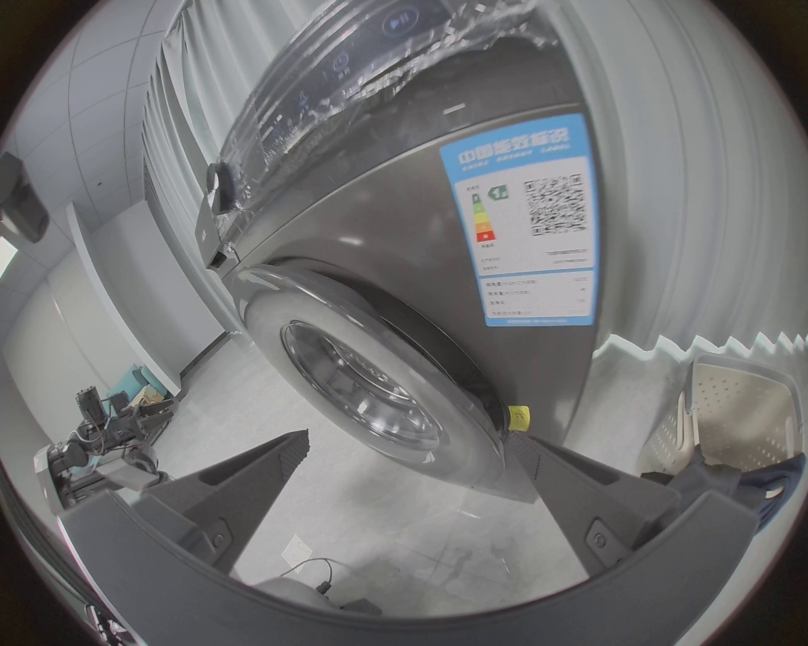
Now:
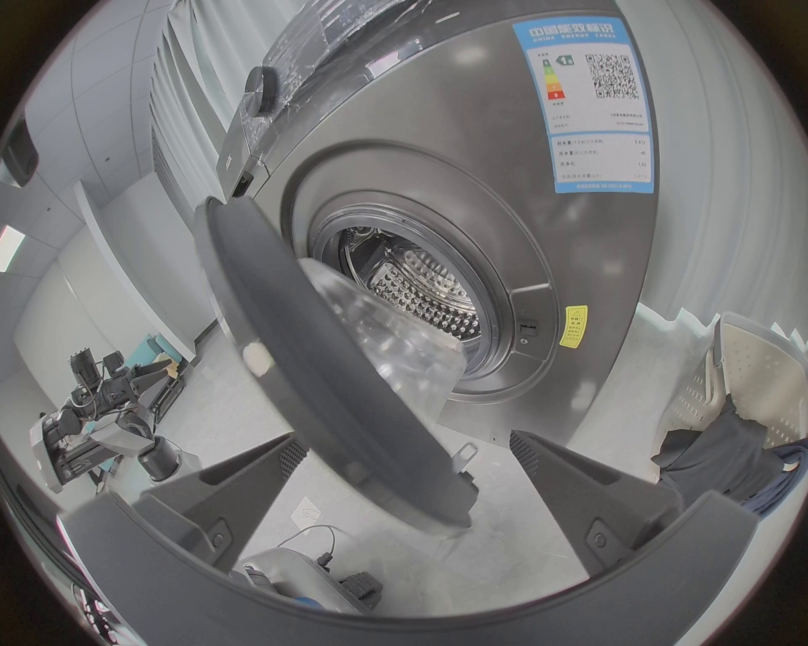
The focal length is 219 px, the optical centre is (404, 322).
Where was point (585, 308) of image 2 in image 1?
[526, 408]
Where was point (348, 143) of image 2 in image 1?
[297, 254]
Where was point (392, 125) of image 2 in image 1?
[330, 248]
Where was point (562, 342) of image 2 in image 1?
[510, 428]
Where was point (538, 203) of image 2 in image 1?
[470, 331]
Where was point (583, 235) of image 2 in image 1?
[516, 358]
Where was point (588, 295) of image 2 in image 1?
[528, 399]
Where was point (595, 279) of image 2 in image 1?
[532, 389]
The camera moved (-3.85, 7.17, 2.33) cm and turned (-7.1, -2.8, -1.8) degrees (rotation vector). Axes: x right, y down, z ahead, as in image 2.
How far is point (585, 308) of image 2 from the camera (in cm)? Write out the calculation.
In image 1: (526, 408)
Lens distortion: too large to triangulate
Depth ~ 15.7 cm
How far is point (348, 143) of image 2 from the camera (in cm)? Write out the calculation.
In image 1: (297, 254)
Lens distortion: too large to triangulate
Depth ~ 16.1 cm
